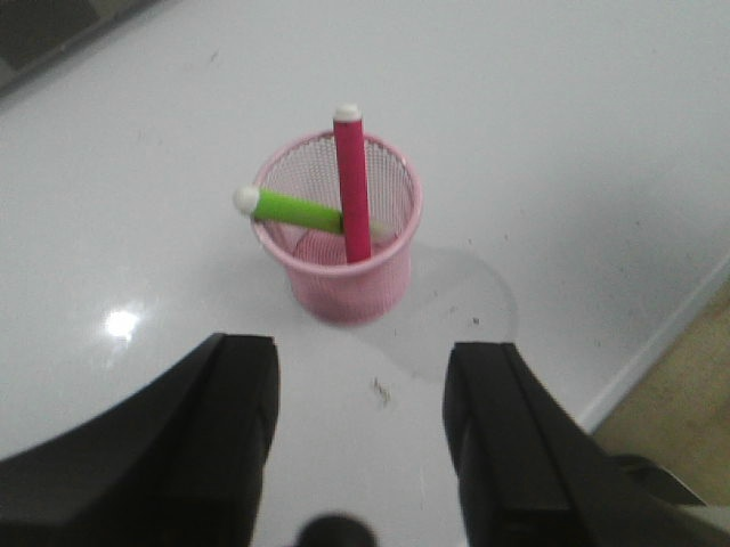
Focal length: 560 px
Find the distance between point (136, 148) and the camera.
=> 432 millimeters
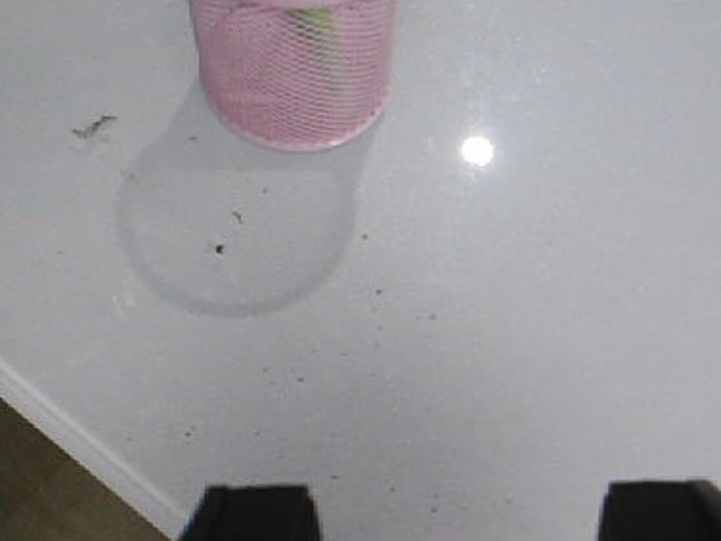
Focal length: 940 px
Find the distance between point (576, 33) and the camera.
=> 439 millimeters
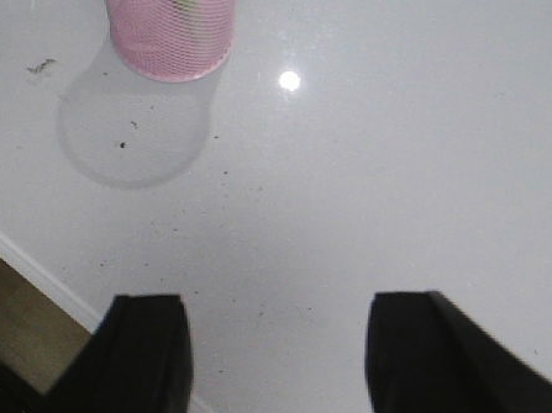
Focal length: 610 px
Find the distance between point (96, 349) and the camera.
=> 97 millimeters
